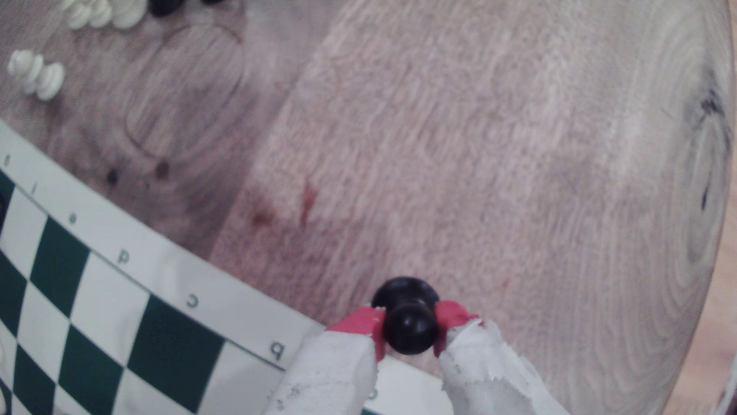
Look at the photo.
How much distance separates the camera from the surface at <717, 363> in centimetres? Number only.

16.6

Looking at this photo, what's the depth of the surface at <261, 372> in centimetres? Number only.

16.2

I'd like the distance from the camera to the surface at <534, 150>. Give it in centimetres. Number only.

17.8

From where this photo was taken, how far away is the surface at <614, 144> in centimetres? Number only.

17.9

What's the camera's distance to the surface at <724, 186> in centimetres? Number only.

17.8

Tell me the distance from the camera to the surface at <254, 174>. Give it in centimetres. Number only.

17.4

